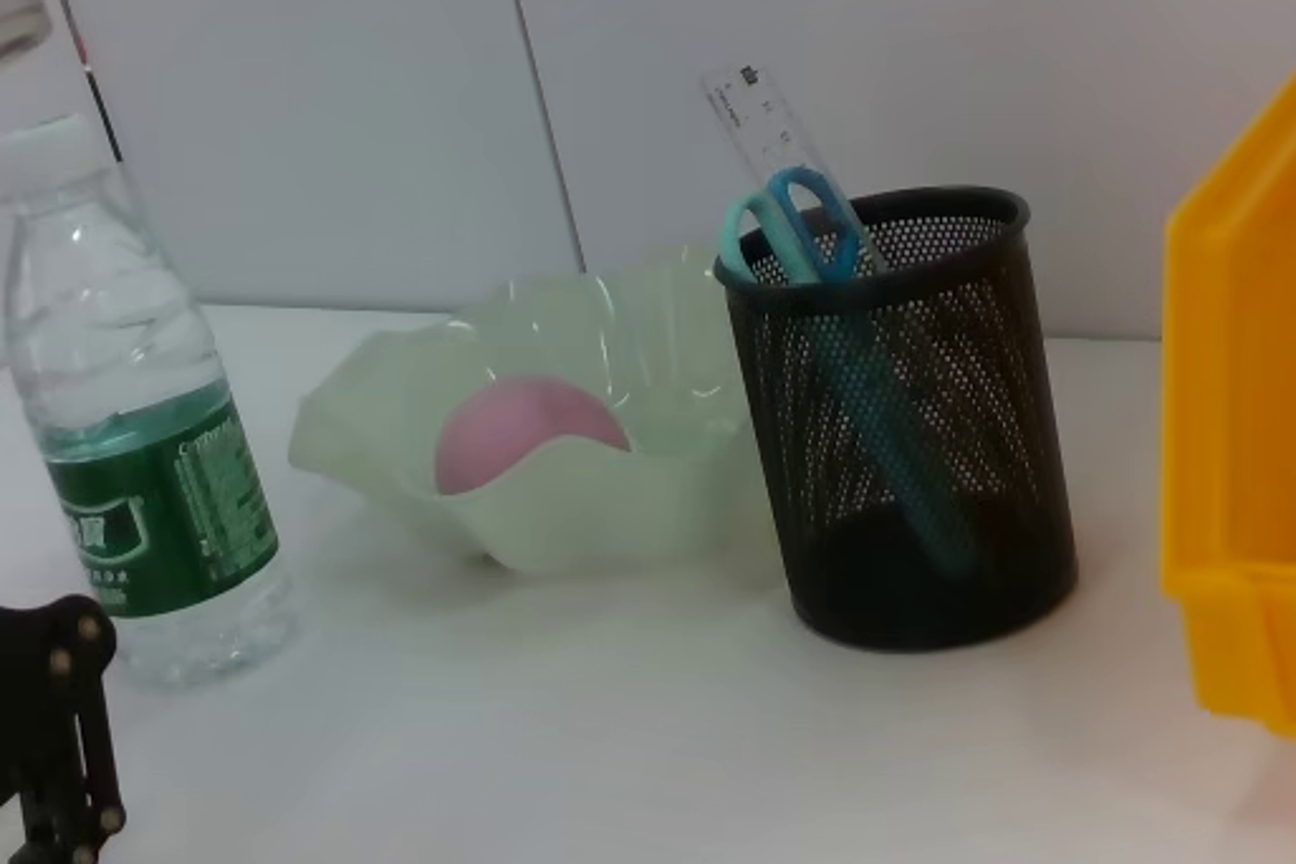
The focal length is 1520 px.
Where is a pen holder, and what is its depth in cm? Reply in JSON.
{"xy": [948, 319], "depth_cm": 37.9}
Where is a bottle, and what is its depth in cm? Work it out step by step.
Position in the image: (112, 344)
Edges: (36, 127), (218, 674)
Span in the image = √((218 - 36)² + (674 - 127)²) = 576 px
True span ≈ 17.7 cm
Depth = focal length × true span / span in the image = 1520 × 17.7 / 576 = 46.7 cm
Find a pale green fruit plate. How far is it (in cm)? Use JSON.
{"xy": [640, 334], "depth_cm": 63.2}
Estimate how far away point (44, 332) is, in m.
0.456
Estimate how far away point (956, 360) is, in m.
0.384
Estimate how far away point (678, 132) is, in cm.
69.1
